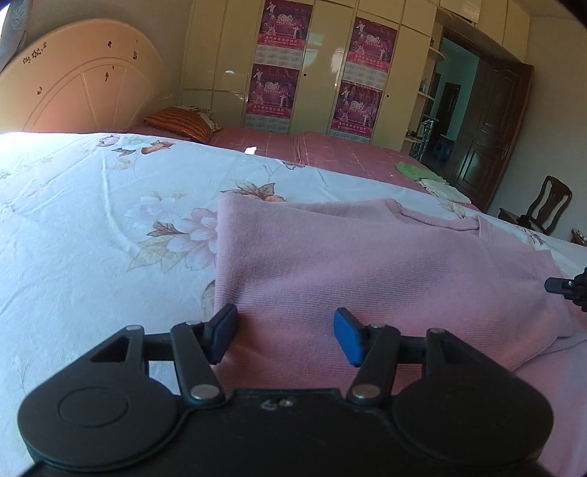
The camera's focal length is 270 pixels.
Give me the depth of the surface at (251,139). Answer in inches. 59.7 in.
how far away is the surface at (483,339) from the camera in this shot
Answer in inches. 5.6 in.
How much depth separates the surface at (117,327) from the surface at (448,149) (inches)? 152.9 in.
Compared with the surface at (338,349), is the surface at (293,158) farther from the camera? Yes.
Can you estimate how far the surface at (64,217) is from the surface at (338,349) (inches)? 9.4 in.
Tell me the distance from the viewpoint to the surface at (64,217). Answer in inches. 7.0 in.
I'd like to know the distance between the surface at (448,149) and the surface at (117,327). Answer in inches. 204.3 in.
